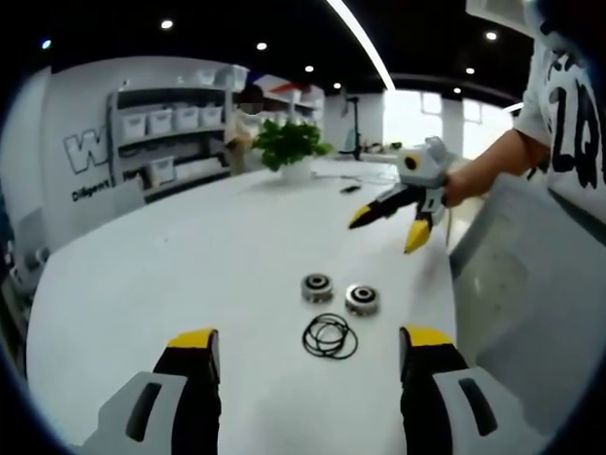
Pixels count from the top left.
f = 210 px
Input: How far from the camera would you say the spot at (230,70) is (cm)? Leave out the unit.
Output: 206.4
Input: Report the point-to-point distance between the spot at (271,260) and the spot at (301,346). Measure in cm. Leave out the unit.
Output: 18.0
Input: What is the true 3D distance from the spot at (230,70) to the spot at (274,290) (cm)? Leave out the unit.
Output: 298.1
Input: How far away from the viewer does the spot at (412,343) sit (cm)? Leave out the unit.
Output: 8.2
